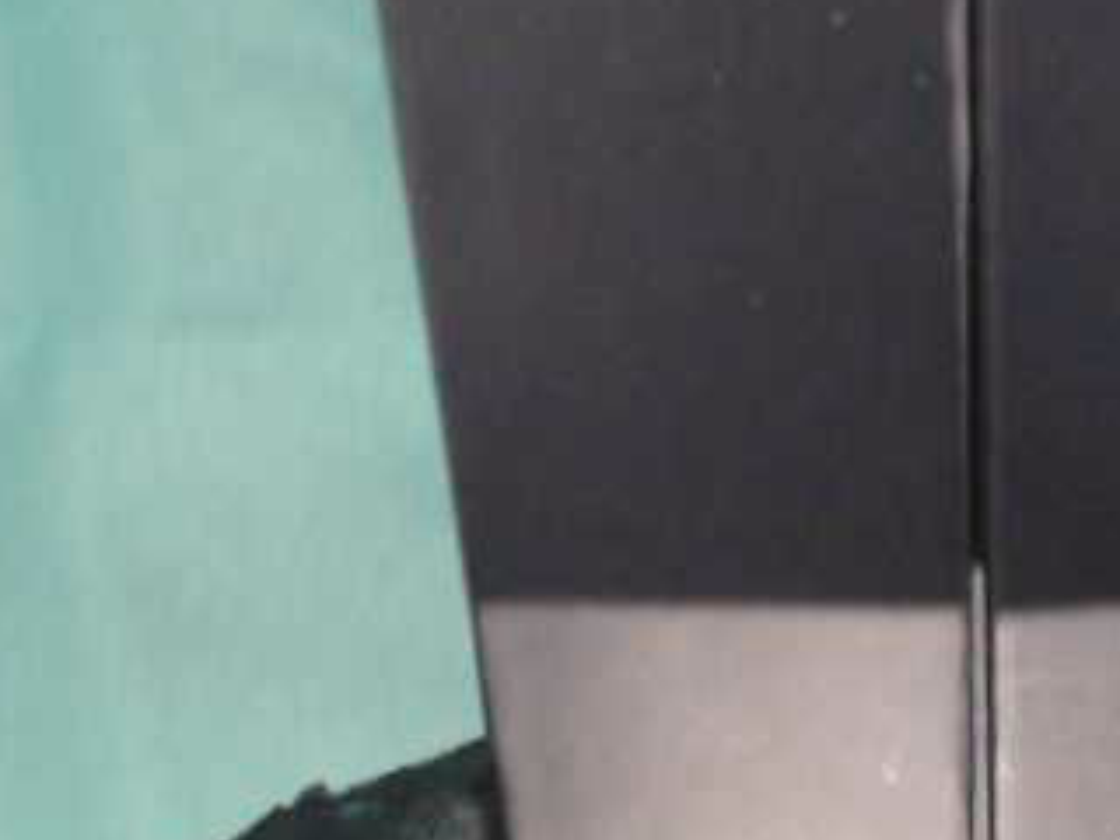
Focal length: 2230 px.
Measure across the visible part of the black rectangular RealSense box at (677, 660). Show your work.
Actual span ≈ 3.0 cm
Opposite edges: (482, 663), (972, 657)
Span in pixels = √((972 - 482)² + (663 - 657)²) = 490 px
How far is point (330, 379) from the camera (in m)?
0.234
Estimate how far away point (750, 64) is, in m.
0.120
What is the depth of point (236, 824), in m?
0.262
